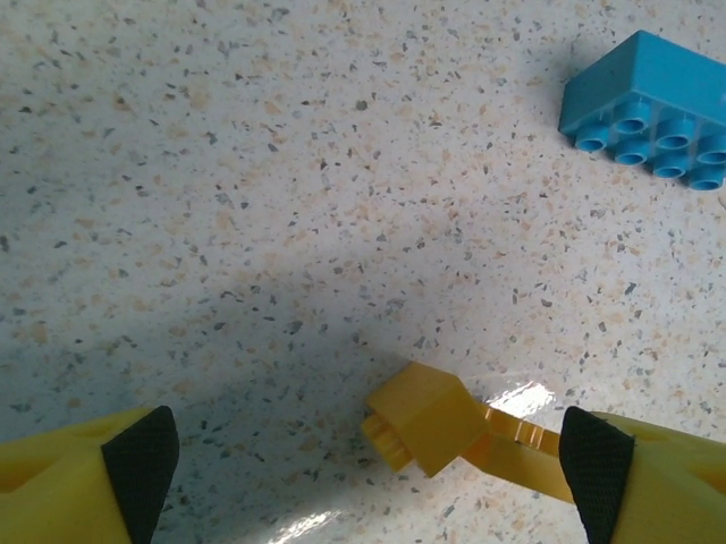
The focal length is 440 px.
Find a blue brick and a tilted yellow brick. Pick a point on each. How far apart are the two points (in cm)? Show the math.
Blue brick: at (652, 108), depth ≈ 12.7 cm
Tilted yellow brick: at (425, 425), depth ≈ 10.0 cm
Difference in the image plane ≈ 10.8 cm
Depth difference = 12.7 − 10.0 = 2.7 cm
Distance = √(difference in the image plane² + depth difference²) = √(10.8² + 2.7²) = 11.1 cm
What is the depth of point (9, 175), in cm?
11.3
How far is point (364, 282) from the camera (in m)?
0.132
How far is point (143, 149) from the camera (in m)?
0.121
